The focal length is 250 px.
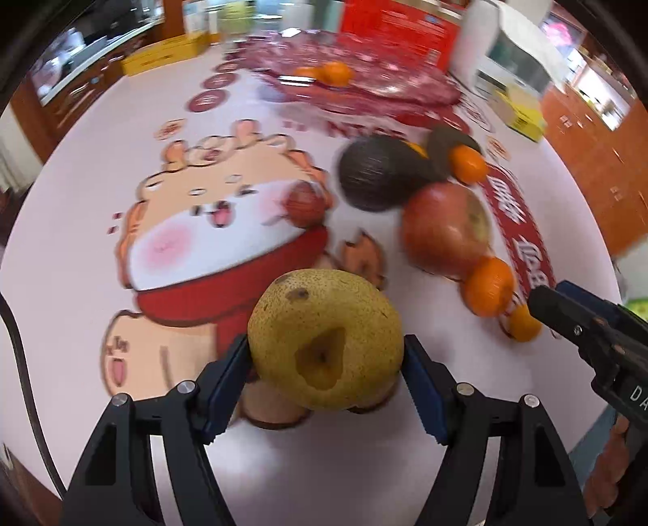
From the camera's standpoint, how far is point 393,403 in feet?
0.451

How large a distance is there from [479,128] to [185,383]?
0.488 m

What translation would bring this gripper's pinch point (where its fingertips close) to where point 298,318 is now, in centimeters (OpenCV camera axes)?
(-0.9, -1.8, -3.8)

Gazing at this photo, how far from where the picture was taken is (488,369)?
0.153 metres

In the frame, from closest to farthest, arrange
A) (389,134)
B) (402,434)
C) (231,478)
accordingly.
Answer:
(231,478) → (402,434) → (389,134)

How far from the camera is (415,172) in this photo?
0.522 feet

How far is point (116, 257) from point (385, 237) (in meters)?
0.212

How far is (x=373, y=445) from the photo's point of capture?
0.125 metres

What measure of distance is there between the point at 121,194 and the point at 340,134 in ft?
0.737

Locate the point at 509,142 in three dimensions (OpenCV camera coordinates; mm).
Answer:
(351, -248, 320)

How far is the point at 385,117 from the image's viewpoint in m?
0.255

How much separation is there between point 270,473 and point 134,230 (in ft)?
0.657

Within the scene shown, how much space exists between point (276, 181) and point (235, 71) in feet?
0.910

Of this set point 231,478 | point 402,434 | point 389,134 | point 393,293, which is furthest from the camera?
point 389,134

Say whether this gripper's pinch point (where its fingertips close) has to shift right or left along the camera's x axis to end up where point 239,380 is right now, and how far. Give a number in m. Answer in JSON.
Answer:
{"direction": "left", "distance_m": 0.033}

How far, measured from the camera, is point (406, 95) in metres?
0.260

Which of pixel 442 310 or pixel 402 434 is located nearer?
pixel 402 434

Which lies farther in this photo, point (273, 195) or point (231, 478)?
point (273, 195)

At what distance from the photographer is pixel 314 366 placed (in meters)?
0.094

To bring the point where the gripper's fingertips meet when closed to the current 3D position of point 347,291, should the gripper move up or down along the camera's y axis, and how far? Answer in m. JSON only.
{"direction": "up", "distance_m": 0.028}

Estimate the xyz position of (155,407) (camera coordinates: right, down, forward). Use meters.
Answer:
(-0.058, 0.046, 0.063)

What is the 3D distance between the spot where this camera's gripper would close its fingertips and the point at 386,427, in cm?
7.3

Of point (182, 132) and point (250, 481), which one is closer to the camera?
point (250, 481)

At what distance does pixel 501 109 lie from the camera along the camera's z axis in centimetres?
35.4

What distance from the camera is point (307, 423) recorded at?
0.416 ft

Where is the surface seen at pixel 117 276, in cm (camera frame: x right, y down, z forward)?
(-15.4, 0.2, 14.0)

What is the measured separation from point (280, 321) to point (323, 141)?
193mm
